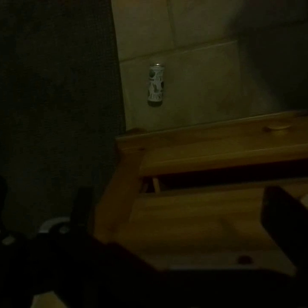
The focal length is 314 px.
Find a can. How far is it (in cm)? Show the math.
Pixel: (156, 85)
Edges: (154, 106), (157, 63)
Size in the image = √((157 - 154)² + (106 - 63)²) = 43 px
Physical size ≈ 10.9 cm
Depth = focal length · physical size / size in the image = 314 · 10.9 / 43 = 79.6 cm
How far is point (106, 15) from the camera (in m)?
0.754
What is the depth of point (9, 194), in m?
1.048
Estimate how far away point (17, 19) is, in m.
0.806
